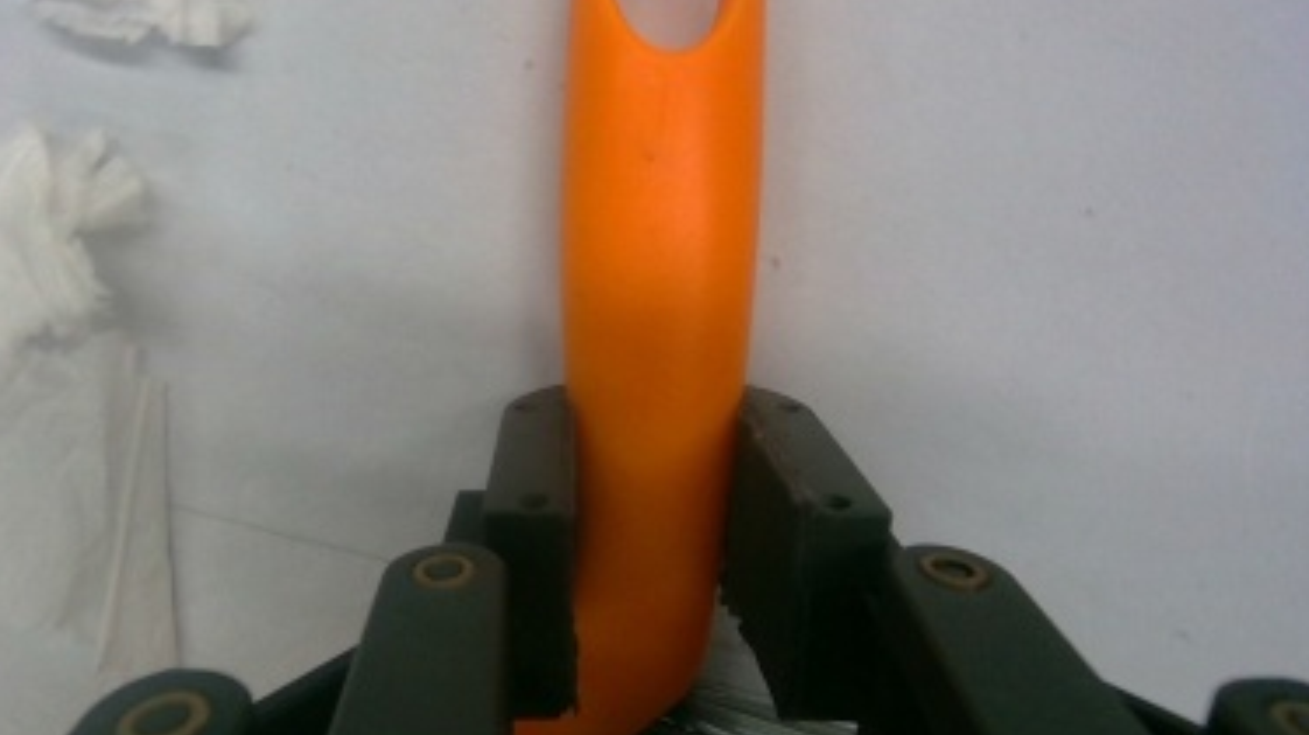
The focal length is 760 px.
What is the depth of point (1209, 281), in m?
0.107
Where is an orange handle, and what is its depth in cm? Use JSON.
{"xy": [663, 103], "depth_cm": 7.9}
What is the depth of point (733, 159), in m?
0.081
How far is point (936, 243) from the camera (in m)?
0.106
